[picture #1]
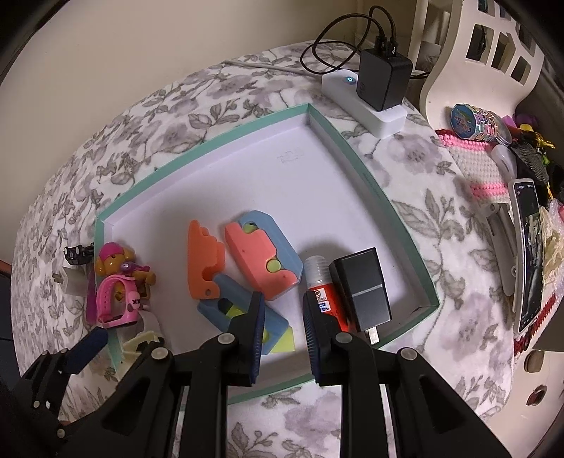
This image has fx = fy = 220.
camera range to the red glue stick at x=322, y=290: 0.150 m
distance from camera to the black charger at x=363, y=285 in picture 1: 0.129 m
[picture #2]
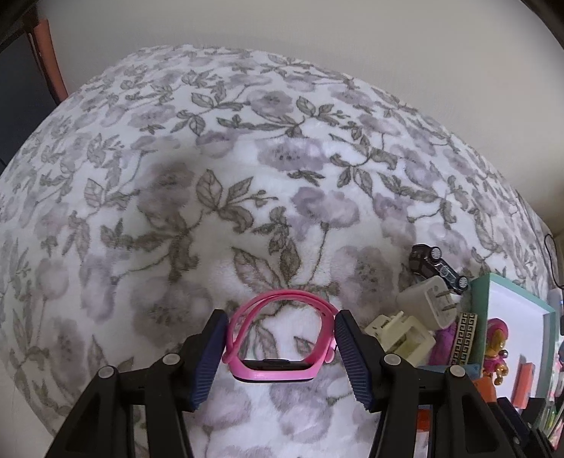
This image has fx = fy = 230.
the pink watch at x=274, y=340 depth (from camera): 0.160 m
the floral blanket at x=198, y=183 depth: 0.214 m
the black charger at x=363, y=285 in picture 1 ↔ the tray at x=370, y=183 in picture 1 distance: 0.090 m
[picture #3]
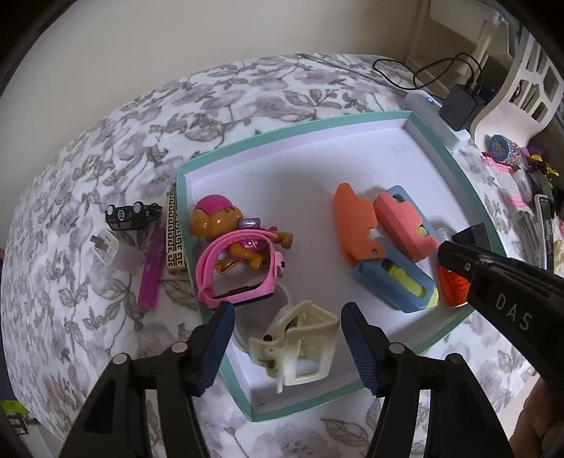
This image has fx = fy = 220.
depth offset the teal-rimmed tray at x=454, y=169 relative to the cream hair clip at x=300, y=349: 0.067 m
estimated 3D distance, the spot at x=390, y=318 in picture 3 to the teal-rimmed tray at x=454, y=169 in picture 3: 0.190 m
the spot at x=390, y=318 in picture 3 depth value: 0.162 m
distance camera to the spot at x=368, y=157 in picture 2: 0.254 m
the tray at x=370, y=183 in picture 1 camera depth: 0.168 m
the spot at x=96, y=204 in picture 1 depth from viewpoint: 0.246 m
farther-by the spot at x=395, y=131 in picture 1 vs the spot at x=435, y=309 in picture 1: 0.083 m
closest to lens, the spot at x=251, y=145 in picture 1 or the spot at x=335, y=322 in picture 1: the spot at x=335, y=322 in picture 1
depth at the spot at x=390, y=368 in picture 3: 0.066 m
